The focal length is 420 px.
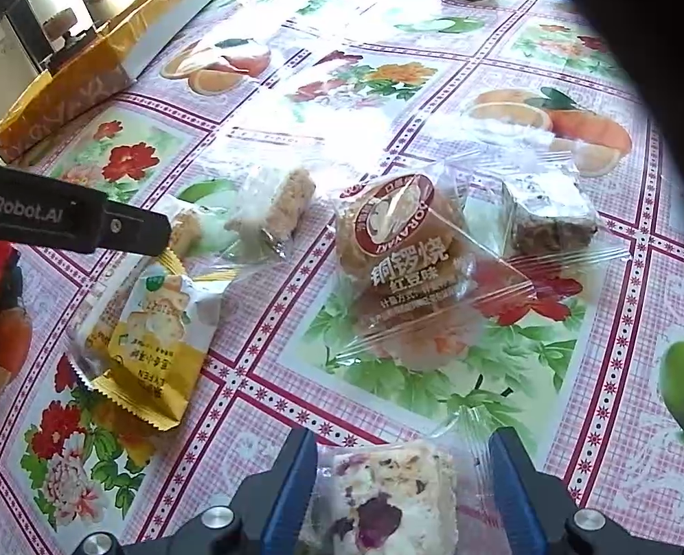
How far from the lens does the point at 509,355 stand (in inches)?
5.00

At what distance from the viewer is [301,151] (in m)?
0.214

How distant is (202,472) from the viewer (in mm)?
130

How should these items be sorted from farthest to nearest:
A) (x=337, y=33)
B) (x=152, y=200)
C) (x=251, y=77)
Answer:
(x=337, y=33)
(x=251, y=77)
(x=152, y=200)

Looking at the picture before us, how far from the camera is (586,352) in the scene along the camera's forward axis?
0.394ft

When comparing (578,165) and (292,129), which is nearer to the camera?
(578,165)

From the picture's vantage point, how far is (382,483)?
9.7cm

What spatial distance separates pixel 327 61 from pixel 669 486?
0.308 m

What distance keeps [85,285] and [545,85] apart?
0.283 m

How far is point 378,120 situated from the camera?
0.216m

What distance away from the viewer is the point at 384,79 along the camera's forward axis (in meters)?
0.245

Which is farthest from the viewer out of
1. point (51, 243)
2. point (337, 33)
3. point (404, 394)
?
point (337, 33)

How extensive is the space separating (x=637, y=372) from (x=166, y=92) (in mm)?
318

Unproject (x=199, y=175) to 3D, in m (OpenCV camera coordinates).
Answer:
(-0.081, -0.059, 0.225)

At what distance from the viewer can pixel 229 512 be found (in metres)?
0.071

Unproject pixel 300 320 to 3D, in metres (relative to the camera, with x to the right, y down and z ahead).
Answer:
(-0.015, 0.016, 0.154)

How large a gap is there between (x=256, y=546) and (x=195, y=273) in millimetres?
137

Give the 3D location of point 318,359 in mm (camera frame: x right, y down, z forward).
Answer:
(-8, 28, 144)

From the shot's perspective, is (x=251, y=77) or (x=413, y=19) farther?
(x=413, y=19)

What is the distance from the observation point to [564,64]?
0.226 metres

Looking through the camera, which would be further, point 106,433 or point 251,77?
point 251,77

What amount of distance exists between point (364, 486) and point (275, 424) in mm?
45

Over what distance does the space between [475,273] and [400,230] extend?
0.117 ft
